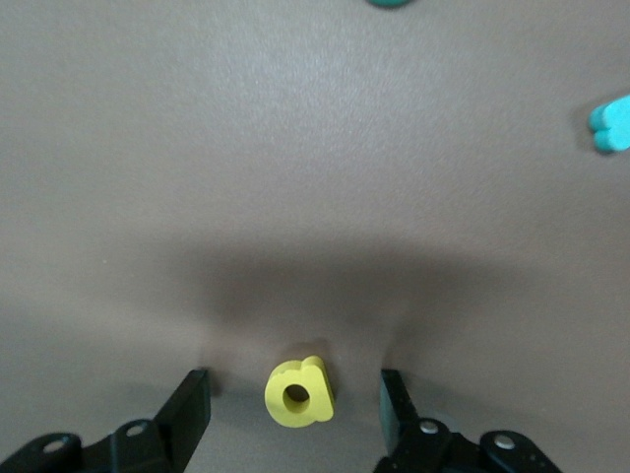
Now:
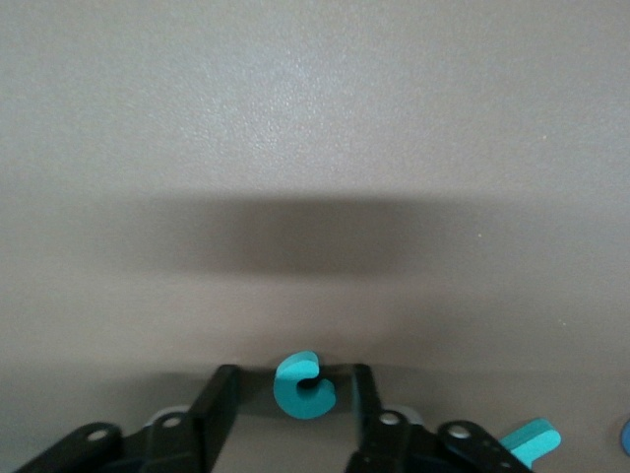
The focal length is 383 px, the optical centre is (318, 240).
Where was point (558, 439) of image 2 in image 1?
out of view
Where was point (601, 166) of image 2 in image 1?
out of view
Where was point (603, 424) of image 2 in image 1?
out of view
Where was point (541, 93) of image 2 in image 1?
out of view
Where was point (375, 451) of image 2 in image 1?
on the gripper
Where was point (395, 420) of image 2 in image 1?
on the gripper
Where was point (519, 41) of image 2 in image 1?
out of view
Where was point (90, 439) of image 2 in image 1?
on the gripper
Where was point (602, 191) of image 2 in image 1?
out of view
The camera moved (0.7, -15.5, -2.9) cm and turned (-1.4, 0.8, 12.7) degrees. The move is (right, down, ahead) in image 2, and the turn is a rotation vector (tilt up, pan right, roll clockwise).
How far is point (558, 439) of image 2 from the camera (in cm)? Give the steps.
Match in image 1: out of view, so can't triangulate
Depth by eye ≈ 15.3 cm
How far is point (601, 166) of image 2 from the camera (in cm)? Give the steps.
Match in image 1: out of view, so can't triangulate
Depth by eye ≈ 14.1 cm
